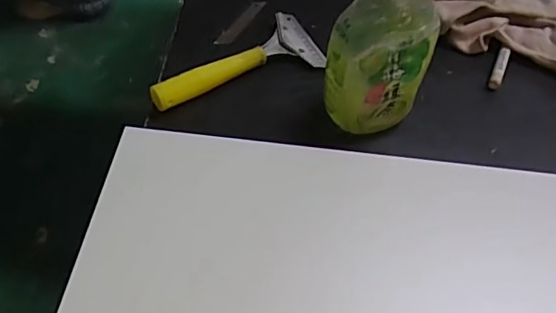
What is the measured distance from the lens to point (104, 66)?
5.842ft

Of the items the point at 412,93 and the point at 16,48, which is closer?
the point at 412,93

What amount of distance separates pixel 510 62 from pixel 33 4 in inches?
63.86

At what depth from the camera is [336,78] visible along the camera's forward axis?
52.5cm

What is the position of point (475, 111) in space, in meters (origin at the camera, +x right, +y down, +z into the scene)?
(0.225, -0.051, 0.614)

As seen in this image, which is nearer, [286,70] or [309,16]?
[286,70]

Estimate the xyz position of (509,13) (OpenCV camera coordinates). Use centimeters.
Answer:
(28.9, -18.0, 67.3)

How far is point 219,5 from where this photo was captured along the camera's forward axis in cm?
70.3

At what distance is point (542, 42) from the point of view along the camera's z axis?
674 millimetres

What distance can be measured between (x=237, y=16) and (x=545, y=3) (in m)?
0.414

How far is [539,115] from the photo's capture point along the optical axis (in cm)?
61.3

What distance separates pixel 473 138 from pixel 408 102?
0.295 ft

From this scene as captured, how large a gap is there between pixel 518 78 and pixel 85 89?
141.9cm

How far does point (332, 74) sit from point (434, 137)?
0.468 ft

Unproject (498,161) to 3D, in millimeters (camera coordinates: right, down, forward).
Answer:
(233, 5, 573)

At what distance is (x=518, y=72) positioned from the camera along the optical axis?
0.645 meters

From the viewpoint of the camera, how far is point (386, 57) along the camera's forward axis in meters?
0.503

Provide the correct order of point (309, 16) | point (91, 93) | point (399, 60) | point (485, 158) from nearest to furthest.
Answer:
point (399, 60), point (485, 158), point (309, 16), point (91, 93)

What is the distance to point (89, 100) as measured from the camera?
5.560 ft

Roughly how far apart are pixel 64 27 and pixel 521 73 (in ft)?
5.312

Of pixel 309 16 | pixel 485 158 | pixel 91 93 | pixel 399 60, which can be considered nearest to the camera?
pixel 399 60

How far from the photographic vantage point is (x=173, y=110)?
57.9 cm

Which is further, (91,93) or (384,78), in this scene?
(91,93)
